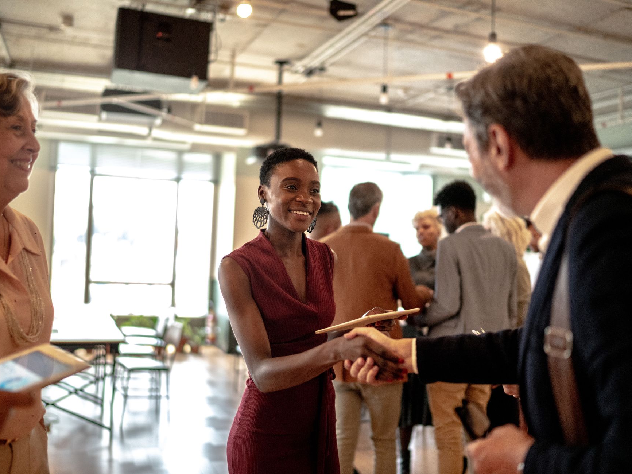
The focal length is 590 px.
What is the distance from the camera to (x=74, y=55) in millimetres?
8544

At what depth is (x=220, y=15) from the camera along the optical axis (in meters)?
6.74

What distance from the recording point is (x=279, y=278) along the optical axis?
1.98 meters

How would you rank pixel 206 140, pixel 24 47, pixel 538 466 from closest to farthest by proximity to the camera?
pixel 538 466, pixel 24 47, pixel 206 140

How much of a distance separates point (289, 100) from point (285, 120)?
1.69ft

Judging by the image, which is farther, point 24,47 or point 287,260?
point 24,47

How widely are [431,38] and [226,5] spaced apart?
104 inches

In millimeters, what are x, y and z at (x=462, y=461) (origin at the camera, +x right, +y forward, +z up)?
(887, 3568, -1364)

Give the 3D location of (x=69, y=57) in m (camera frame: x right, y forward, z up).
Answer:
(-3.56, 8.63, 2.60)

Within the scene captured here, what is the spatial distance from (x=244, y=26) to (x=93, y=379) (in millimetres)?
4903

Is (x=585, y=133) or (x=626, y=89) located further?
(x=626, y=89)

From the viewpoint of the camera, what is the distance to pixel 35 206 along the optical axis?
33.8ft

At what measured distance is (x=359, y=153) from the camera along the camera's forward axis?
453 inches

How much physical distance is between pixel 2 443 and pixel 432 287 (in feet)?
10.3

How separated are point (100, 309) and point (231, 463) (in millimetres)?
6187

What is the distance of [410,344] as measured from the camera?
1.47 metres

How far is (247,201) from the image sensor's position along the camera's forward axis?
10770mm

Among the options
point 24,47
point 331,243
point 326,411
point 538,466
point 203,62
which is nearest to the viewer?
point 538,466

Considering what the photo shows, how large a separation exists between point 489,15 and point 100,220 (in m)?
7.54

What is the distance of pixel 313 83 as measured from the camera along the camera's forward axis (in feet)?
20.8

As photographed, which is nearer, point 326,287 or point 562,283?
point 562,283

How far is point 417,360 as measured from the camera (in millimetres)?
1418

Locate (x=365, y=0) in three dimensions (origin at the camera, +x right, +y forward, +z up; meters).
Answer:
(0.55, 6.44, 2.58)
